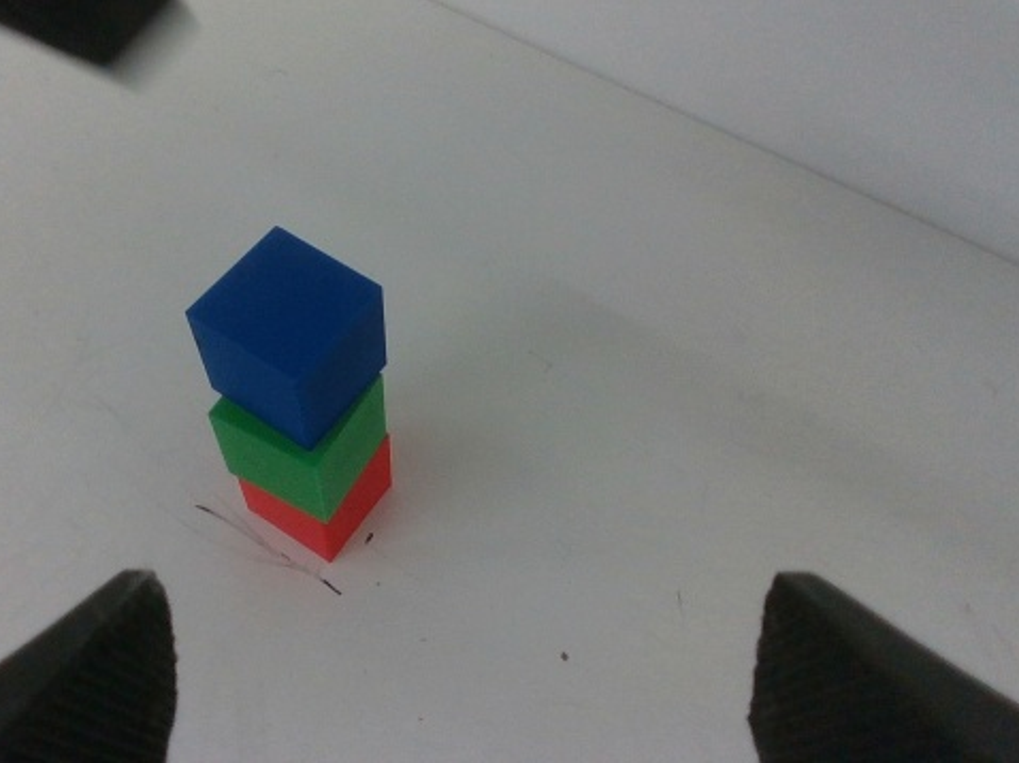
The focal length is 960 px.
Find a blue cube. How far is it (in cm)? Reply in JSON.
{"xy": [286, 318], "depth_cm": 34.4}
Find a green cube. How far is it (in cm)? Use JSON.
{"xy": [301, 474], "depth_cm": 38.5}
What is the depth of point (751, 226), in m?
0.57
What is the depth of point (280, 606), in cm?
43.9
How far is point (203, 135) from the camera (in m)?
0.62
